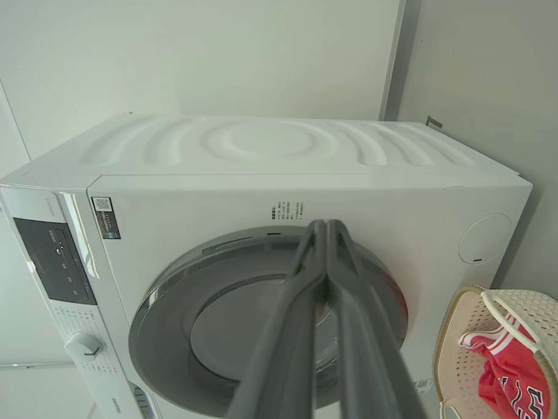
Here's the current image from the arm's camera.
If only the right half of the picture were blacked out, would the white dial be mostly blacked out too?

No.

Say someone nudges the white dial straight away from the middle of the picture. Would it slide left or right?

Left.

